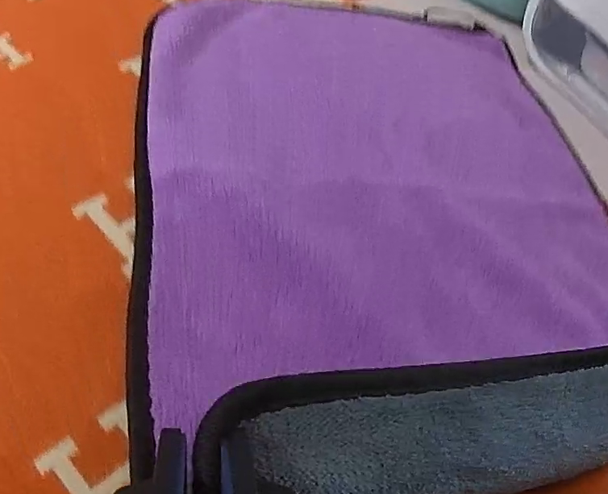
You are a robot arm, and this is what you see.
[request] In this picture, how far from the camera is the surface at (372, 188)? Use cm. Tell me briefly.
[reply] Depth: 24.1 centimeters.
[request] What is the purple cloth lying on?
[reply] The purple cloth is lying on an orange fabric with a pale pattern.
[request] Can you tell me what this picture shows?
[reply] A purple cloth with black edging and a folded-over corner showing a grey underside lies on an orange fabric with a pale pattern, with part of a light-coloured object at the top right.
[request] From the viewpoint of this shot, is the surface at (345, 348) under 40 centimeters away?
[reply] yep
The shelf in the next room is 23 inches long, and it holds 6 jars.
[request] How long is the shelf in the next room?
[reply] The shelf in the next room is 23 inches long.
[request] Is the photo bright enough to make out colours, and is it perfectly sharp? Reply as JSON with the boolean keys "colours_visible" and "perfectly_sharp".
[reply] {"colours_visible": true, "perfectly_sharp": false}
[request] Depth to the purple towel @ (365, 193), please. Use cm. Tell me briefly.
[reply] That's 23.8 centimeters.
